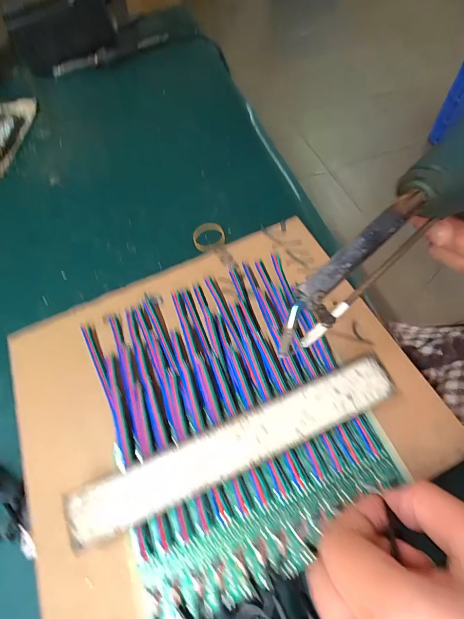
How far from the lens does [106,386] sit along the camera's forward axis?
0.23 m

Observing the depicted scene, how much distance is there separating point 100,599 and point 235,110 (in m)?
0.50

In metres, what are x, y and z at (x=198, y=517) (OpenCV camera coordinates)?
(-0.019, 0.120, 0.187)

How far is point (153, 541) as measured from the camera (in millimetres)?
182

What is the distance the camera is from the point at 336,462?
194 mm

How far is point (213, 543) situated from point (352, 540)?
0.268ft

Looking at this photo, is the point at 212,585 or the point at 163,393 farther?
the point at 163,393

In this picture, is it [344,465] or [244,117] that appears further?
[244,117]

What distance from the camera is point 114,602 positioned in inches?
6.77

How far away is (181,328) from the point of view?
0.24 meters

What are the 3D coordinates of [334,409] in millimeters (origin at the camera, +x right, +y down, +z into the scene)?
(59, 58, 188)

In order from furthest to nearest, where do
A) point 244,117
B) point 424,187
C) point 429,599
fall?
point 244,117
point 424,187
point 429,599

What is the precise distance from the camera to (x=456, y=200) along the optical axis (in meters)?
0.17

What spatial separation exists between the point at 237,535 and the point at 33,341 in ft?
0.66

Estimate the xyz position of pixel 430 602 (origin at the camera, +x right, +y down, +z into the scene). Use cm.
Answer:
(6.6, 9.7, 10.7)

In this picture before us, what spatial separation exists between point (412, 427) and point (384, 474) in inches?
1.34

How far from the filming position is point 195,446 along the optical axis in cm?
18.6

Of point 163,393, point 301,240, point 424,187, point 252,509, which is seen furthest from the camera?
point 301,240

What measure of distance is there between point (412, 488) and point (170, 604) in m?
0.14

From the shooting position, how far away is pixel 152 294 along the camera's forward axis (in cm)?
26.5

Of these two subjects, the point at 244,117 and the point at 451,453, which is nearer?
the point at 451,453

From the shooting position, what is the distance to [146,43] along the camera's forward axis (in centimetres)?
51.3

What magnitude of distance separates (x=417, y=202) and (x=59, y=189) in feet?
1.25
